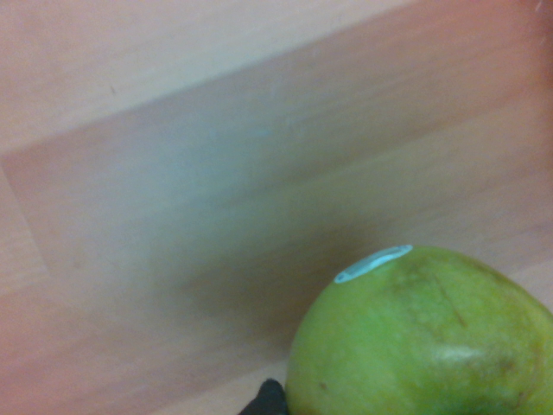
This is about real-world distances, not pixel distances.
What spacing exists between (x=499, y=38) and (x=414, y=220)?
0.228ft

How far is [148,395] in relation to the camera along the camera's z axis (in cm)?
19.3

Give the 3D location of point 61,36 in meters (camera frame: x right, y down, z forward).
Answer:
(-0.071, -0.055, 0.175)

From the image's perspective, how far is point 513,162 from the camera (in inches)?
7.47

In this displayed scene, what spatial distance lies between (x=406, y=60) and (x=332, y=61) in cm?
2.6

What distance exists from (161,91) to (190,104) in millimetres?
11

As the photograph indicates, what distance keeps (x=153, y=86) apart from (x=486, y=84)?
0.380 feet

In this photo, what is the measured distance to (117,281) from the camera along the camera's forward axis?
188 millimetres

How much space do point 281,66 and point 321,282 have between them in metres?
0.078

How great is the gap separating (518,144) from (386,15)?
66 millimetres

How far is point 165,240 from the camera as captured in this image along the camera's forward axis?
0.613ft

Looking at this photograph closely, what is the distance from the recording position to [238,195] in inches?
7.32

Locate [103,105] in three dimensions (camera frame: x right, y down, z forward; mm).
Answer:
(-59, -33, 179)

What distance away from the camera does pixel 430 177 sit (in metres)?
0.189

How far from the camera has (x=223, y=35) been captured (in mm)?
178

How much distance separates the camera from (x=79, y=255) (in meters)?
0.186

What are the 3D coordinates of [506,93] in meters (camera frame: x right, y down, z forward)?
(0.081, -0.038, 0.186)

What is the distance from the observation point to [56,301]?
0.187m
